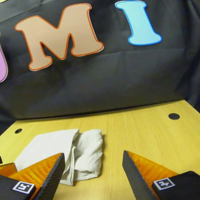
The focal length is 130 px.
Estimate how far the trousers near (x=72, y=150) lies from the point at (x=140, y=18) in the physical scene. 67.1 centimetres
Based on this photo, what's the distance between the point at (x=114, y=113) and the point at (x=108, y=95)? 11.7 centimetres
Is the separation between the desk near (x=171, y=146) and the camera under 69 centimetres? Yes
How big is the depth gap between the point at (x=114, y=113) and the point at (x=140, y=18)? 20.3 centimetres
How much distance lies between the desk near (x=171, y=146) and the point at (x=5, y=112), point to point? 95.6 centimetres
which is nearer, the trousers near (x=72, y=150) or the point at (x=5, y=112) The trousers near (x=72, y=150)
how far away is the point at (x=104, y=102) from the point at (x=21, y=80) 46.7 centimetres
